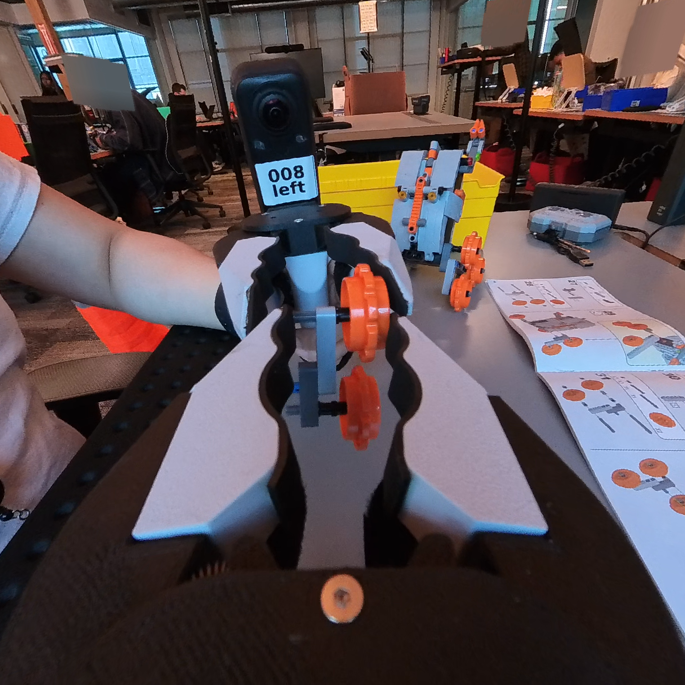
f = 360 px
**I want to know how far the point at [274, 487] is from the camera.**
7.0 centimeters

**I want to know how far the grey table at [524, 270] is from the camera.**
47.0 centimeters

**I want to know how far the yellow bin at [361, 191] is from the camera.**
48.6 centimeters

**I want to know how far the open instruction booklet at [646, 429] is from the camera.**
24.0 centimeters

